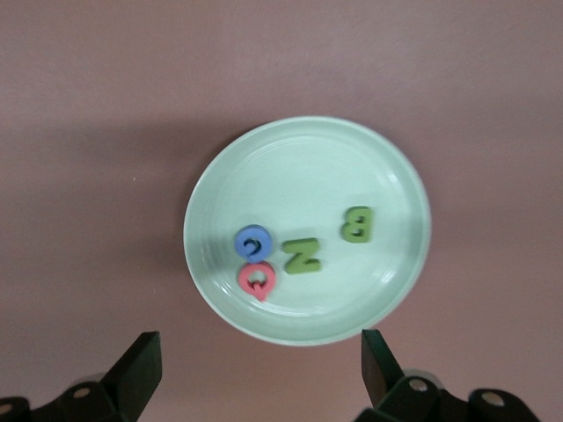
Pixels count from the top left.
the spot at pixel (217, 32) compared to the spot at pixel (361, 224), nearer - the spot at pixel (217, 32)
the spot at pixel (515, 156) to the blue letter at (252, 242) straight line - 0.232 m
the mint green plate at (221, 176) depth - 0.261 m
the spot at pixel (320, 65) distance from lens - 0.254 m
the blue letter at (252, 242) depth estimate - 0.286 m
